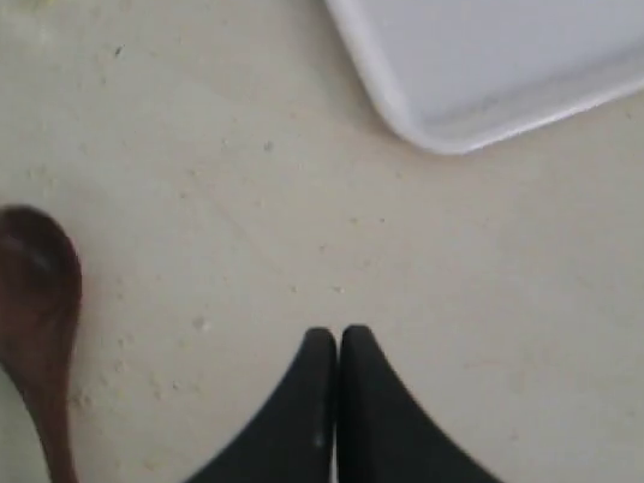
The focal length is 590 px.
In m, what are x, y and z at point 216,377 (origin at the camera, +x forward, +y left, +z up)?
(0.229, 0.039, -0.051)

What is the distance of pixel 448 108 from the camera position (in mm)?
271

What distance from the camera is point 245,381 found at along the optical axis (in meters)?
0.229

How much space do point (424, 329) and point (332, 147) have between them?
0.088 meters

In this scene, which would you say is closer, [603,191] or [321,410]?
[321,410]

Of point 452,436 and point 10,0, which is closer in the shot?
point 452,436

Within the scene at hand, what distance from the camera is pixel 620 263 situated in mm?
259

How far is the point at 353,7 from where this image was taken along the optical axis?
27.2 cm

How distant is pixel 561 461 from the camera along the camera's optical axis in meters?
0.232

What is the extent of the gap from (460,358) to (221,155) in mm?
130

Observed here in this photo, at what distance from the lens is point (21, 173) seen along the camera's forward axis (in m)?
0.240

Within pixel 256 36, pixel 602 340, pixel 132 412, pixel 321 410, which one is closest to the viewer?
pixel 321 410

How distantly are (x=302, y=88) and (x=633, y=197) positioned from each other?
161mm

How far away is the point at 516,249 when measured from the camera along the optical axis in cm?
25.6

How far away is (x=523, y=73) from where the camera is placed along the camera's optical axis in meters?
0.282

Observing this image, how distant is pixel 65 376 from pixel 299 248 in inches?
3.82

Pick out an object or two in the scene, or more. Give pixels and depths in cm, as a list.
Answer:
- empty white tray (514, 33): 28.8 cm
- wooden spoon (25, 297): 21.6 cm

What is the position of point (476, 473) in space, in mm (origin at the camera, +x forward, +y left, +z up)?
(70, -18, -27)
